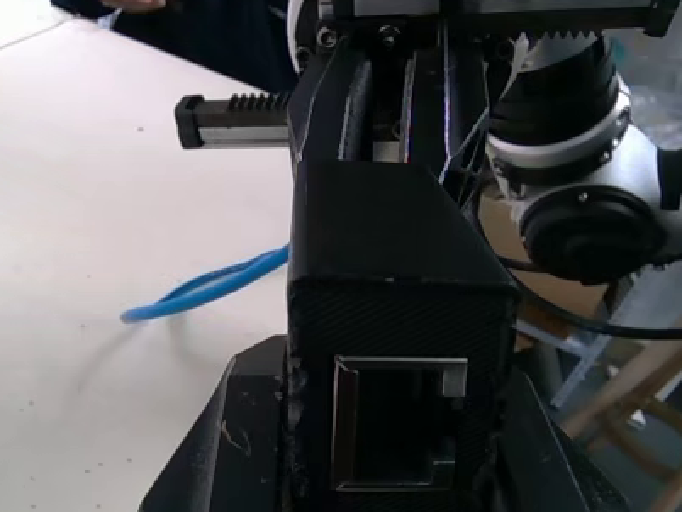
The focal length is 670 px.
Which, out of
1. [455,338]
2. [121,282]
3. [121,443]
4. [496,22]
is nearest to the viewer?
[455,338]

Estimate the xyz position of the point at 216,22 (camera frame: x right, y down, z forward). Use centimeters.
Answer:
(-17.1, -31.9, 93.0)

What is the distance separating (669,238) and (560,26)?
0.731ft

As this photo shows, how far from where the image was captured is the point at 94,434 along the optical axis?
26.4cm

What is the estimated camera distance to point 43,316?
0.312 meters

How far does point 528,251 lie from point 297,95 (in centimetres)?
23.6

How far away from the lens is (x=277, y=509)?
6.1 cm

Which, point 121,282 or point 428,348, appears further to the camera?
point 121,282

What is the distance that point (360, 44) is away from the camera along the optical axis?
0.485 ft

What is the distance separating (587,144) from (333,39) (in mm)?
186

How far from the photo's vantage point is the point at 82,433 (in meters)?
0.262

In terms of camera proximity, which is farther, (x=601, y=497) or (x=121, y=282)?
(x=121, y=282)

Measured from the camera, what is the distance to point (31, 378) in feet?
0.904

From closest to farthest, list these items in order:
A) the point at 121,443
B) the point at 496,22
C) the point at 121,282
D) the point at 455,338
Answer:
the point at 455,338 → the point at 496,22 → the point at 121,443 → the point at 121,282

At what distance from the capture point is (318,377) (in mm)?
64

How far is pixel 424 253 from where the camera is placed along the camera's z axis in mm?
69

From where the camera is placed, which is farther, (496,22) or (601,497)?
(496,22)

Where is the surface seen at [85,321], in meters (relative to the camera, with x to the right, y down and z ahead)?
(-0.125, 0.032, 0.321)

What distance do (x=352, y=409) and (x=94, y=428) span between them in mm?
233

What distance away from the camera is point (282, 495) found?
0.064m

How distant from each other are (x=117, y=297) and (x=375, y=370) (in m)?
0.306

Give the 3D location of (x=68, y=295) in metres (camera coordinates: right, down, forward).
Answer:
(-0.138, 0.020, 0.332)

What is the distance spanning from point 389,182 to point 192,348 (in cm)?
26.6
